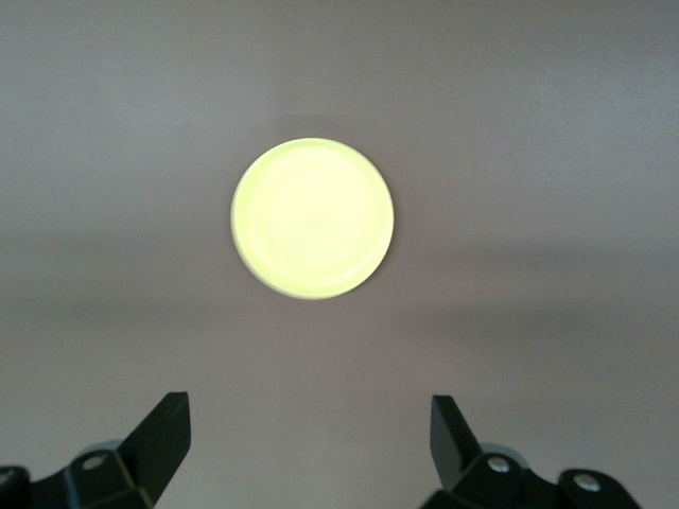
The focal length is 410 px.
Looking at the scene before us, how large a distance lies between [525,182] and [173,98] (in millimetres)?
417

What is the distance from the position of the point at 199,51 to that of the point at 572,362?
582 millimetres

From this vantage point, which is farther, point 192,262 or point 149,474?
point 192,262

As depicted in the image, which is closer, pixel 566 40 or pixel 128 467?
pixel 128 467

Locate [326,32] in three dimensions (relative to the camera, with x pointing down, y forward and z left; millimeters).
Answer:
(-245, 447, 18)

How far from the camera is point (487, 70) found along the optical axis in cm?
44.7

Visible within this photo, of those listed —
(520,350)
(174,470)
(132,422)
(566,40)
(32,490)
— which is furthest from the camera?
(132,422)

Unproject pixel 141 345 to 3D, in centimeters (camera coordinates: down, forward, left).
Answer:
(11.7, 53.8, 26.5)

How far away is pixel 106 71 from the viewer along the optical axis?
18.32 inches

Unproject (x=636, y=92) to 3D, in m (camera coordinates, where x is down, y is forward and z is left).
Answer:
(-0.179, 0.445, -0.321)

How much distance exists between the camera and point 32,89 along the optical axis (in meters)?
0.473

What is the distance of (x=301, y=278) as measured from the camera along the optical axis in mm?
502

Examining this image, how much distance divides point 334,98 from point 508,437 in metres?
0.486

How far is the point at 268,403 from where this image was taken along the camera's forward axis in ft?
1.799

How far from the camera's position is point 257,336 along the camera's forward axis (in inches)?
20.80

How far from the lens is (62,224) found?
1.663ft

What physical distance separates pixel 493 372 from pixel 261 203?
1.183 ft

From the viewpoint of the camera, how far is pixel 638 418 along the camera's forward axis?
1.732 ft

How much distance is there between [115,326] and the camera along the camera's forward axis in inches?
21.03

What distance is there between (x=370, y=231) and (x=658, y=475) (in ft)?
1.665

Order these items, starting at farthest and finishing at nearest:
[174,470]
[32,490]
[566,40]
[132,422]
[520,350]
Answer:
[132,422]
[520,350]
[566,40]
[174,470]
[32,490]

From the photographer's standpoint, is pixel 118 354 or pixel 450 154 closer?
pixel 450 154

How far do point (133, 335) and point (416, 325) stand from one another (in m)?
0.368
